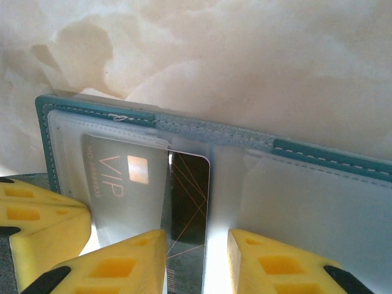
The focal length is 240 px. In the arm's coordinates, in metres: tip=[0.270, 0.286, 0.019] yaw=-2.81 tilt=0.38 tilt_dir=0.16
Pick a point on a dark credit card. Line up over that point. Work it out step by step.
Dark credit card: pixel (190, 196)
Spot straight below the gripper: (202, 231)
Error right in the image ≈ -0.006 m
Error up in the image ≈ 0.016 m
Image right, in the arm's axes = (cos(yaw), sin(yaw)) = (cos(-2.81), sin(-2.81)) = (-0.946, -0.326)
Image up, in the arm's axes = (-sin(yaw), cos(yaw)) = (0.326, -0.946)
Move = error right × image right + error up × image up = -0.006 × (-0.946, -0.326) + 0.016 × (0.326, -0.946) = (0.011, -0.013) m
Goal = tip + move = (0.270, 0.286) + (0.011, -0.013) = (0.281, 0.273) m
Length of the move = √(0.011² + (-0.013)²) = 0.017 m
Already lined up (within 0.02 m)? 0.017 < 0.02, so yes
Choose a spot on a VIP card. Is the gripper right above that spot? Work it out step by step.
VIP card: pixel (116, 178)
Spot straight below the gripper: (202, 231)
Error right in the image ≈ -0.039 m
Error up in the image ≈ 0.019 m
Image right, in the arm's axes = (cos(yaw), sin(yaw)) = (cos(-2.81), sin(-2.81)) = (-0.946, -0.326)
Image up, in the arm's axes = (-sin(yaw), cos(yaw)) = (0.326, -0.946)
Move = error right × image right + error up × image up = -0.039 × (-0.946, -0.326) + 0.019 × (0.326, -0.946) = (0.043, -0.005) m
Goal = tip + move = (0.270, 0.286) + (0.043, -0.005) = (0.313, 0.281) m
Length of the move = √(0.043² + (-0.005)²) = 0.043 m
Lined up (within 0.02 m)? 0.043 ≥ 0.02, so no
